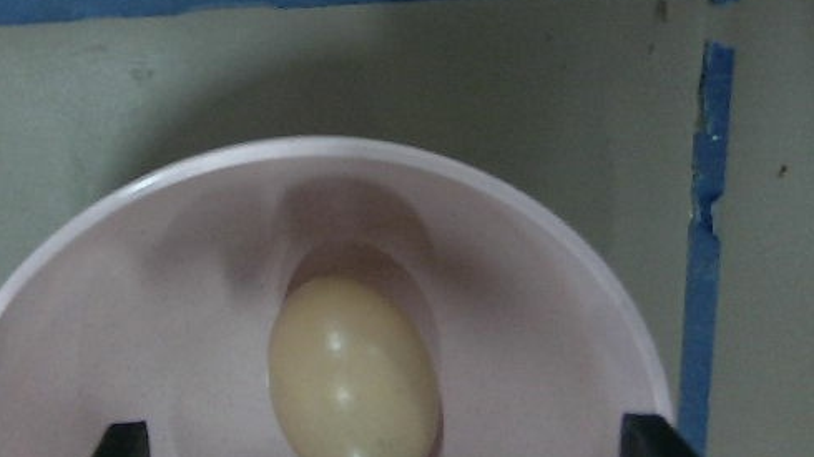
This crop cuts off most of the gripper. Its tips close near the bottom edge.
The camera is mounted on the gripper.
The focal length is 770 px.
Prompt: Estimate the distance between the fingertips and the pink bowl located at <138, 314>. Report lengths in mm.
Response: Approximately 76mm

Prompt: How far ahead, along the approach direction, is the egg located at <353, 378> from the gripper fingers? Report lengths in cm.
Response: Approximately 3.0cm

